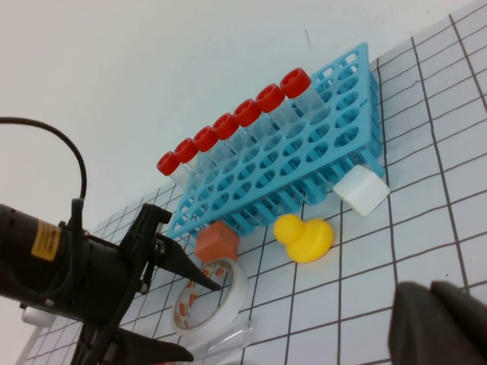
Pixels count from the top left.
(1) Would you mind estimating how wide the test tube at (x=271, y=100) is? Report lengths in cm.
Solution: I'd put it at 2.4 cm.
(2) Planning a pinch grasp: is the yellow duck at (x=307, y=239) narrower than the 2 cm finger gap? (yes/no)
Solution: No.
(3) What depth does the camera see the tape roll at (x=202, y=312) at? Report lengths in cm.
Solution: Approximately 45.4 cm.
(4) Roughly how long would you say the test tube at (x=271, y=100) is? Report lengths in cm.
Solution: I'd guess 5.8 cm.
